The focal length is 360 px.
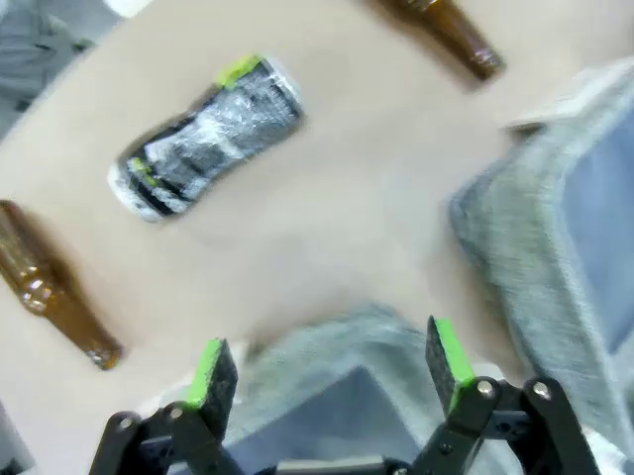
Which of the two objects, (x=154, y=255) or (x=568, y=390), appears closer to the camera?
(x=568, y=390)

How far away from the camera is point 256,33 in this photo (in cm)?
26.7

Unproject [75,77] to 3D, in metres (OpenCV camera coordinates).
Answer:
(-0.247, -0.170, 0.280)

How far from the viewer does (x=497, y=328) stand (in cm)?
23.4

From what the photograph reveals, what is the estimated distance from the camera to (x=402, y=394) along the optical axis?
8.97 inches

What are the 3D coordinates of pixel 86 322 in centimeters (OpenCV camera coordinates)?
(-17.8, 6.1, 23.3)

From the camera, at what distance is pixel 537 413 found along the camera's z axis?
0.077 metres

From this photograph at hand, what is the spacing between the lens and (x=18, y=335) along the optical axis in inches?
10.28

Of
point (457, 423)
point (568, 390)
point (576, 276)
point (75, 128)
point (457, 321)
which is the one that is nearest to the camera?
point (457, 423)

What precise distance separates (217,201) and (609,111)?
0.860 ft

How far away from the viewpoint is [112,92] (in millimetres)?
273

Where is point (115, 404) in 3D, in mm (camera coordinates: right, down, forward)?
(-172, 137, 250)

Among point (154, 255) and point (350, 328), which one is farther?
point (154, 255)

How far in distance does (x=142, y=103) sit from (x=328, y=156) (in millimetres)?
171

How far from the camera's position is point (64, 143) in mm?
273

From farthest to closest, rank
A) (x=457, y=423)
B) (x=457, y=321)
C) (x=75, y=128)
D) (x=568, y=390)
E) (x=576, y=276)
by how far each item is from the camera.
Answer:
1. (x=75, y=128)
2. (x=457, y=321)
3. (x=568, y=390)
4. (x=576, y=276)
5. (x=457, y=423)

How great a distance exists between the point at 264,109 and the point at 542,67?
0.245 m

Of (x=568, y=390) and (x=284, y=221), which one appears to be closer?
(x=568, y=390)

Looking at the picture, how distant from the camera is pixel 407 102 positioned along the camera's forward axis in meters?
0.252

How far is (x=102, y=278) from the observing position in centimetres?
25.8

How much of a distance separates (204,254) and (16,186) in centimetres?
24.1

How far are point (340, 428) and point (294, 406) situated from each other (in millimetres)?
37

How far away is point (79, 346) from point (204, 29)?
11.35 inches
